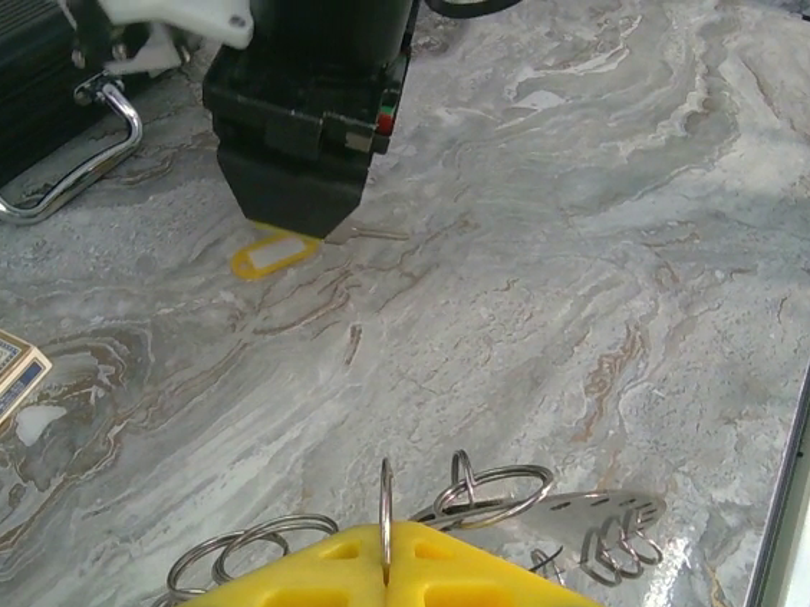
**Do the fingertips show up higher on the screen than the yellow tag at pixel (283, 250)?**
no

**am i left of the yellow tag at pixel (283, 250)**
no

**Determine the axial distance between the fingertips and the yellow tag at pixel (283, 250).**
approx. 23 cm

